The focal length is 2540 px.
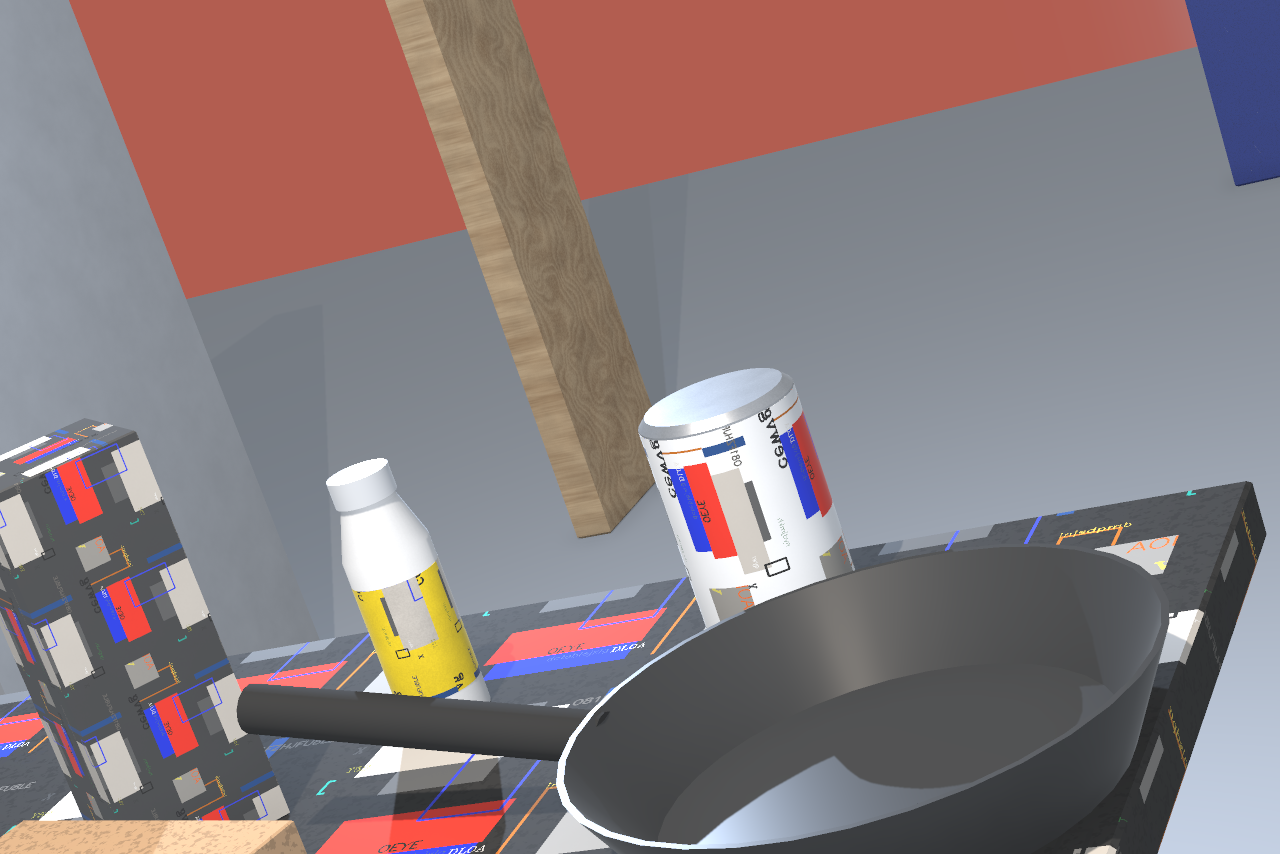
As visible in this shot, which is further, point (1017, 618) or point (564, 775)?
point (1017, 618)

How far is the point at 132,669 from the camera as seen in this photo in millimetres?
1105

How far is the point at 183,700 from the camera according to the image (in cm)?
111.8

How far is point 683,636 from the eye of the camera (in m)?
1.197

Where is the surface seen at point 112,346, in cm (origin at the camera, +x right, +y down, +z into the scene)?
(-62.6, -9.6, 301.8)

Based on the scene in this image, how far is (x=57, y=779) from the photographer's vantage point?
4.254 ft

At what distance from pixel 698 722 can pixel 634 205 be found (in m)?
4.712

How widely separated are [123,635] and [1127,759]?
442mm

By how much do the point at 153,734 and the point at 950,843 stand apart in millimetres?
405

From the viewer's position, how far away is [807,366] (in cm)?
399.6

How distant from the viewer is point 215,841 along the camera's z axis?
0.958m

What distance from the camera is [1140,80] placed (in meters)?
5.205

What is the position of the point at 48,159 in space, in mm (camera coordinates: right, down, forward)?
(-692, -313, 2974)

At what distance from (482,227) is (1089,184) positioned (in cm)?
150.5

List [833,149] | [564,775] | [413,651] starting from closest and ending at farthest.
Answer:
1. [564,775]
2. [413,651]
3. [833,149]

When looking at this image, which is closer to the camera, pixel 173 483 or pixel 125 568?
pixel 125 568

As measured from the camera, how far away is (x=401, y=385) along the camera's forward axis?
15.712 ft

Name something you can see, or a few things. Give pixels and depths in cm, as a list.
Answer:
- bottle [402,589]: 116.4 cm
